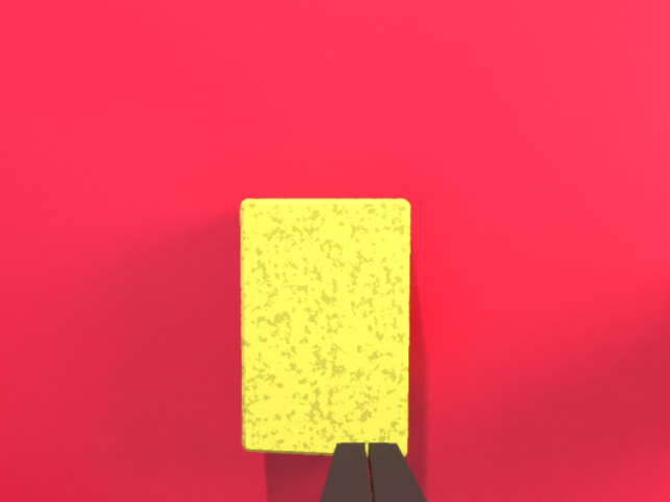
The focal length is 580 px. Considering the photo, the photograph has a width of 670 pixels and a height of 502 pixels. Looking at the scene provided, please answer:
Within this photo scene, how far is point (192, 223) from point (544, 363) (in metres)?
0.171

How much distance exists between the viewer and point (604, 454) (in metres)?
0.253

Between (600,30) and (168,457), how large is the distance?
0.272 meters

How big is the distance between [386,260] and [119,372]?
144mm

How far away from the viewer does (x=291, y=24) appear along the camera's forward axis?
10.04 inches

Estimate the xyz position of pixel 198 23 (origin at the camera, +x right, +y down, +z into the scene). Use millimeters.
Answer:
(-62, -103, 259)

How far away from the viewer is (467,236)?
0.253 meters

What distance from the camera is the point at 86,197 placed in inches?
10.64

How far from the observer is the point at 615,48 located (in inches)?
9.51

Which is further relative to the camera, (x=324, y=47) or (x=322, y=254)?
(x=324, y=47)

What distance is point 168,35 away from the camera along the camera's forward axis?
0.856 ft

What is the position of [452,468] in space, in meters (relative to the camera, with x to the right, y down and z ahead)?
(0.053, 0.098, 0.261)

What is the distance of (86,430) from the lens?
10.95 inches

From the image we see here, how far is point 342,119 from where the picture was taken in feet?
0.838

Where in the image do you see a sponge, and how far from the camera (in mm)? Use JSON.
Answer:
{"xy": [324, 323], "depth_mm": 225}

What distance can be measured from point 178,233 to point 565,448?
0.199 meters
